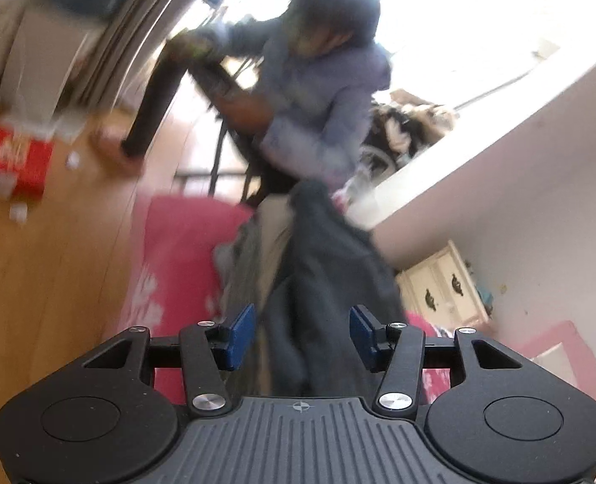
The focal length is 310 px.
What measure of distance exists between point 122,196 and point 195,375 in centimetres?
94.8

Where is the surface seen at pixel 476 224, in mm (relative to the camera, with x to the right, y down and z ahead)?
(1170, -114, 1832)

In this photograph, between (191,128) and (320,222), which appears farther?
(191,128)

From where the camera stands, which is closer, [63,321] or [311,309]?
[311,309]

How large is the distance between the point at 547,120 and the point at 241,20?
1.64 metres

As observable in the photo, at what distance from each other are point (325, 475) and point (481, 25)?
3185 mm

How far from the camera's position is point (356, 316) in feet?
0.40

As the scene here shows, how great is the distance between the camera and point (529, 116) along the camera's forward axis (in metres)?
1.24

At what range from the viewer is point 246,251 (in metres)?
0.32

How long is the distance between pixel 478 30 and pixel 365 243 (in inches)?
114.45

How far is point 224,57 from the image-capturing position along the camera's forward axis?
735 millimetres

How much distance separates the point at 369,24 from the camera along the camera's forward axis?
1.912ft

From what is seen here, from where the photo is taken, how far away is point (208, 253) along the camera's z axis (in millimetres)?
350

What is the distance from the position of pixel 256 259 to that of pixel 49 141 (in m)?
0.81

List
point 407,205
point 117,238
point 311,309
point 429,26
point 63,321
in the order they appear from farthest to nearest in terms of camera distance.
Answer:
point 429,26 > point 407,205 > point 117,238 > point 63,321 > point 311,309

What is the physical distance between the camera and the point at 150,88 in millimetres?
775

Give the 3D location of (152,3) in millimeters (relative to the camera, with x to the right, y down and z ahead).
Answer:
(-418, -674, 631)

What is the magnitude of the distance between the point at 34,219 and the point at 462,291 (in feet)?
6.20

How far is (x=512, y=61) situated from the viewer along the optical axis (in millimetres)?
1752

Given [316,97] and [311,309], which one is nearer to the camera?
[311,309]

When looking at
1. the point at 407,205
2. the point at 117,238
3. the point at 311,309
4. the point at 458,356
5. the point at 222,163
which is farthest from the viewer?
the point at 407,205

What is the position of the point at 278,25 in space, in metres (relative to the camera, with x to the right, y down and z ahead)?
(-0.055, -0.586, 0.708)

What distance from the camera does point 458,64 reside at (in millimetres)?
1999
